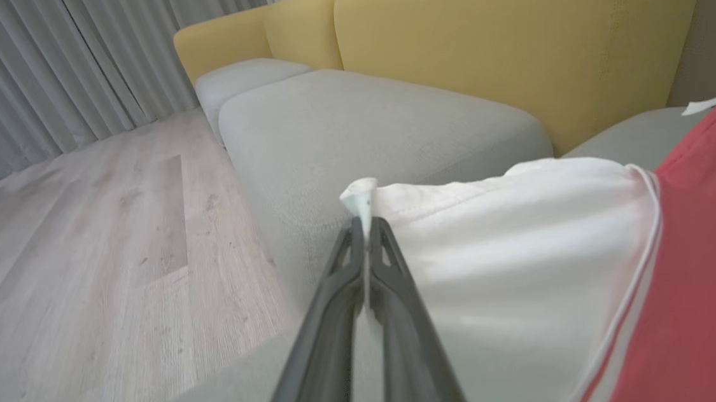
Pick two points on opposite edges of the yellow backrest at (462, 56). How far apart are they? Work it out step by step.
Real size ≈ 109.7 cm
Endpoints: (341, 56), (679, 56)
Apparent size = 679 - 341 = 338 px
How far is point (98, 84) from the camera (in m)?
2.561
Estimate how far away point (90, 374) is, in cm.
70.8
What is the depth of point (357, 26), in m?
1.166
